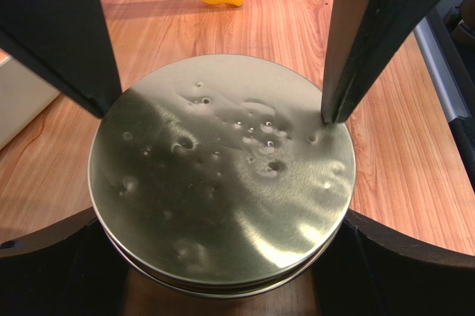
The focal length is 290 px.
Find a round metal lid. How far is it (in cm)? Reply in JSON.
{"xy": [221, 166], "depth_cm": 8.4}
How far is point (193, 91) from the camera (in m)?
0.10
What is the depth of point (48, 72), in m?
0.08
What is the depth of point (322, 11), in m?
0.24
